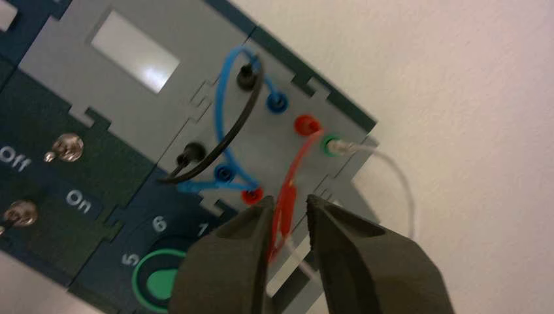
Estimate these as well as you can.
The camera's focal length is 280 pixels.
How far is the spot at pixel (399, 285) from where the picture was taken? 7 centimeters
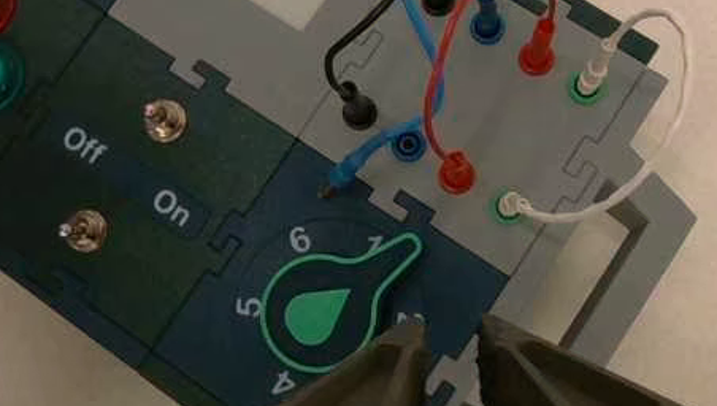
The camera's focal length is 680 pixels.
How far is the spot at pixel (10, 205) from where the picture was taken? 28 centimeters
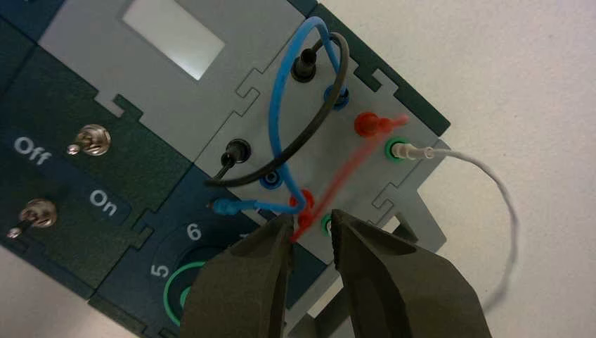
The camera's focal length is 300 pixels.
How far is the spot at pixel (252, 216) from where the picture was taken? 17 centimeters
